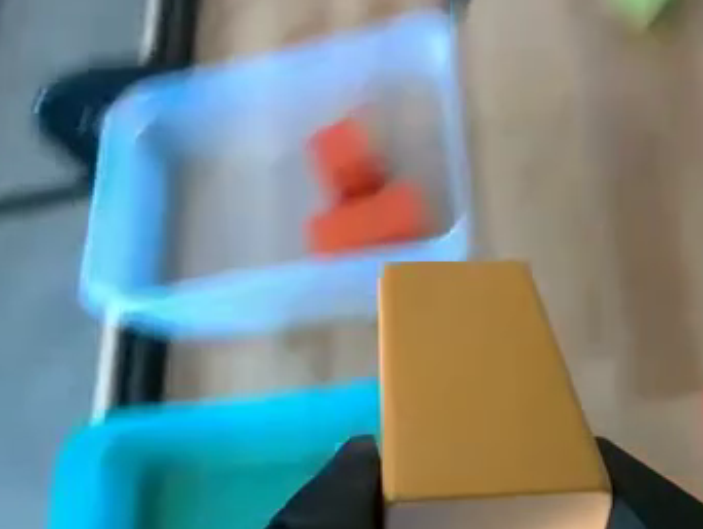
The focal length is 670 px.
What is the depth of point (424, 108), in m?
0.37
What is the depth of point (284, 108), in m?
0.37
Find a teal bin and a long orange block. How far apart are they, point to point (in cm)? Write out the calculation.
Teal bin: pixel (204, 505), depth ≈ 32.8 cm
Long orange block: pixel (477, 383), depth ≈ 10.2 cm
Gap in the image plane ≈ 13.5 cm
Depth gap = 32.8 − 10.2 = 22.6 cm
Total distance = √(gap in the image plane² + depth gap²) = √(13.5² + 22.6²) = 26.3 cm
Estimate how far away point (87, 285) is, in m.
0.31
